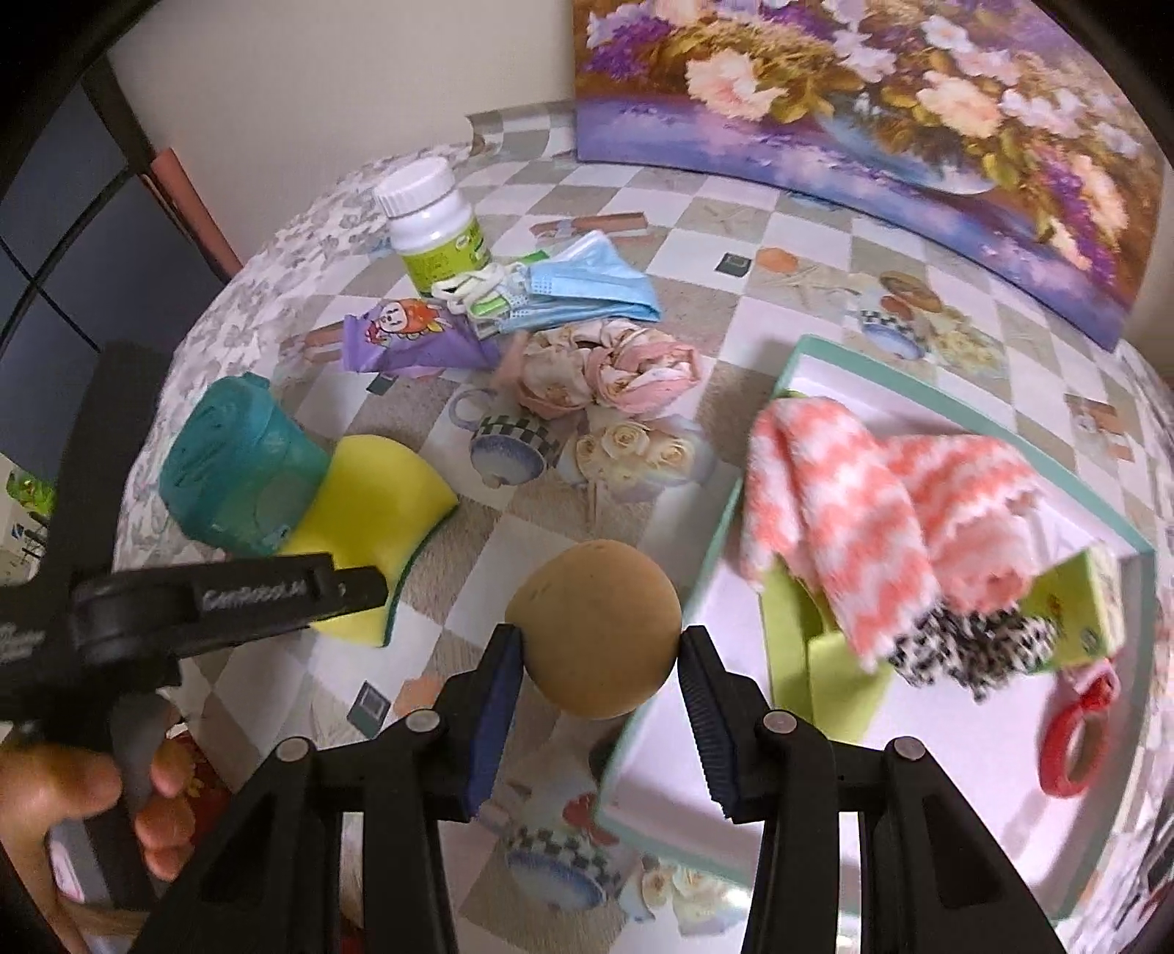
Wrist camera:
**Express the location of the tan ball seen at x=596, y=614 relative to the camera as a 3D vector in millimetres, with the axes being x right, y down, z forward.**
(1, 26, 117)

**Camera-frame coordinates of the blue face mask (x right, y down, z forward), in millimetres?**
(-5, -125, 218)

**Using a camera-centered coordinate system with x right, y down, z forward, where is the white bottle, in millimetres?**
(-98, -176, 223)

